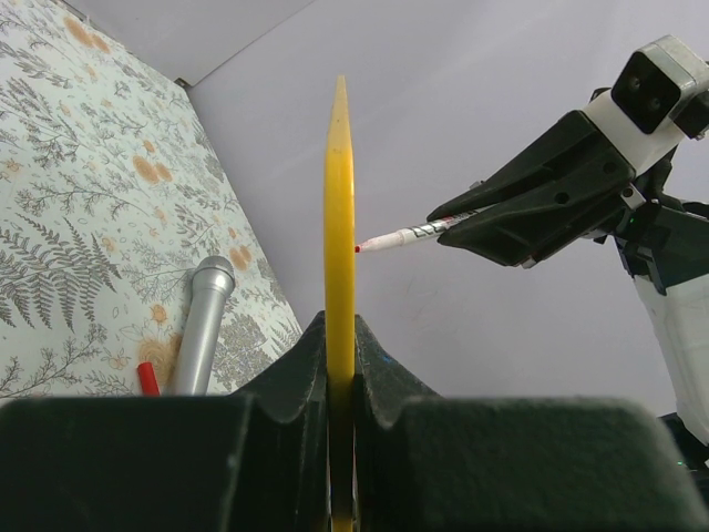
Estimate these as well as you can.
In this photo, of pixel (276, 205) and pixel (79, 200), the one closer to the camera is pixel (79, 200).
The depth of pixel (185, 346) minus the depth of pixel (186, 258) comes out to -11.4 centimeters.
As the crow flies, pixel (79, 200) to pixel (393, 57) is 57.5 centimeters.
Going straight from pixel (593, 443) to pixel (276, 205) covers 79.9 centimeters.
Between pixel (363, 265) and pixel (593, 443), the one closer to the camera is pixel (593, 443).
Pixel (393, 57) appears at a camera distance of 75.6 centimeters.
